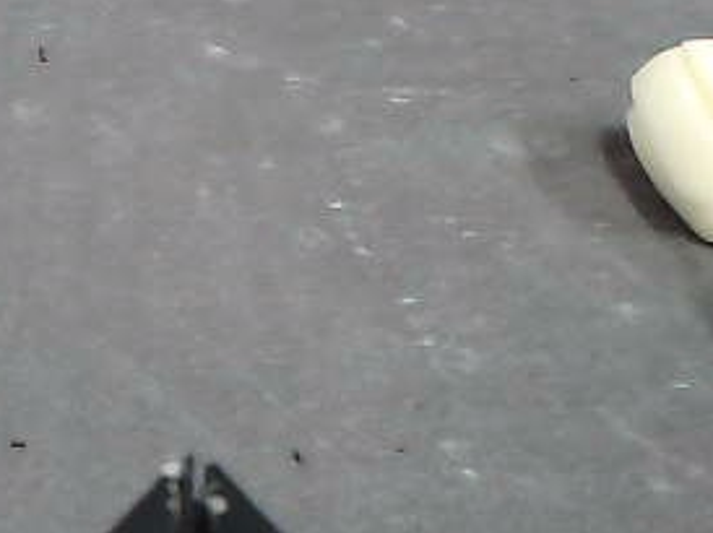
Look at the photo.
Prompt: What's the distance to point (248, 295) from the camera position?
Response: 0.365 m

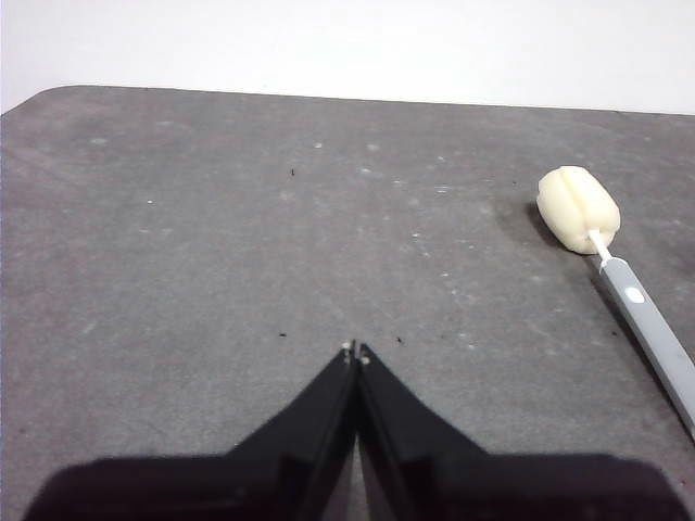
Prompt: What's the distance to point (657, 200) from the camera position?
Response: 0.515 m

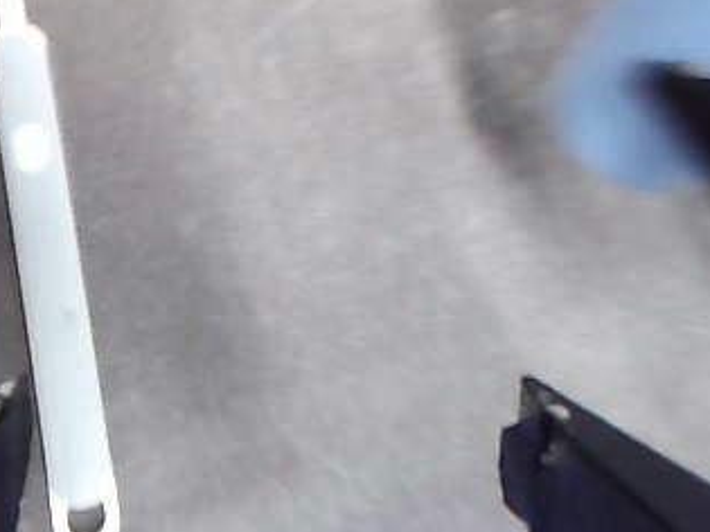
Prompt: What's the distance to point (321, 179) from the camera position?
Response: 0.375 m

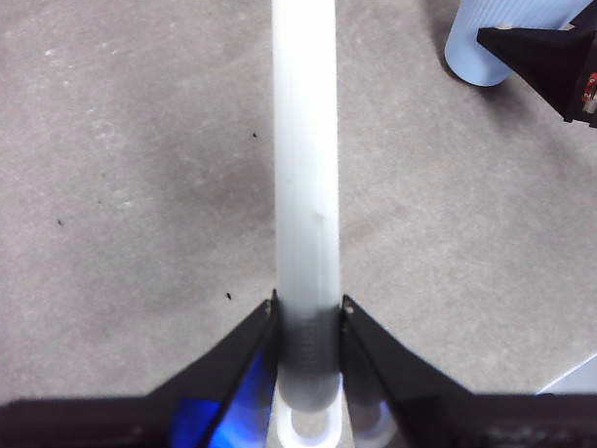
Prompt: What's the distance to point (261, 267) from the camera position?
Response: 0.309 m

